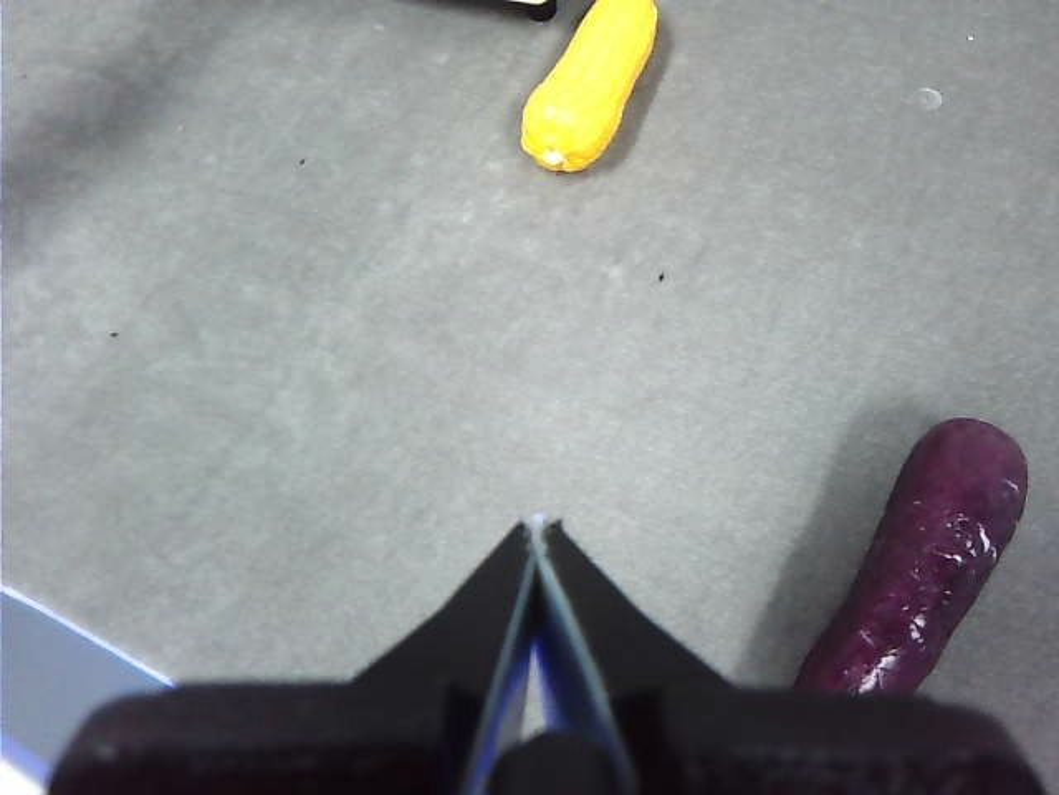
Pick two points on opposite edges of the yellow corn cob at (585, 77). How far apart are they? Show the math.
Physical size ~ 4.1 cm
Endpoints: (556, 63), (629, 99)
Size in pixels = sqrt((629 - 556)**2 + (99 - 63)**2) = 81 px
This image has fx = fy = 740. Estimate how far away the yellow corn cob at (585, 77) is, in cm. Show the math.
Distance = focal length * physical size / size in pixels = 740 * 4.1 / 81 = 37.5 cm
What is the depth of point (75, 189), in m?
0.42
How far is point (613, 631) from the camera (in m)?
0.09
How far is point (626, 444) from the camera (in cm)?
32.5
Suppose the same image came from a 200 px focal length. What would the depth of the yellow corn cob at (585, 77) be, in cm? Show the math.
Distance = focal length * physical size / size in pixels = 200 * 4.1 / 81 = 10.1 cm
